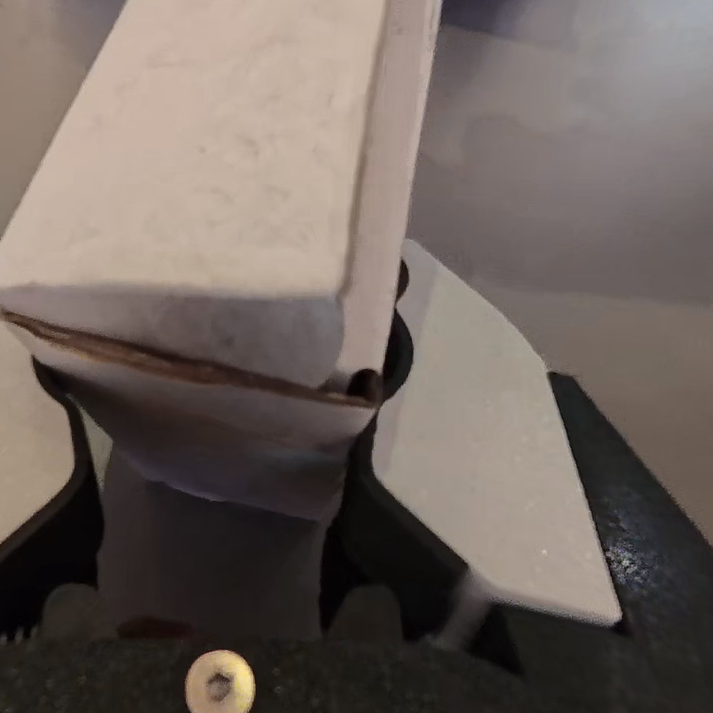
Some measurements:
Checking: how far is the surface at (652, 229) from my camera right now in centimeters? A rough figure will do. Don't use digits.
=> Twenty-two centimetres
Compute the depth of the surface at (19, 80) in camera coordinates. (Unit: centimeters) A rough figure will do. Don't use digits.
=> Twenty-one centimetres
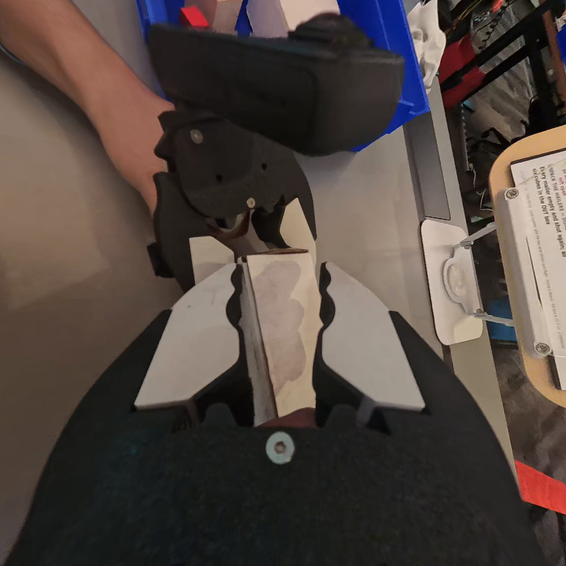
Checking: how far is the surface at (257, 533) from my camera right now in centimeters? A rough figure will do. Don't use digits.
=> Four centimetres
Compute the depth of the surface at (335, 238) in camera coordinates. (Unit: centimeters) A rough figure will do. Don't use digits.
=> Thirty-two centimetres
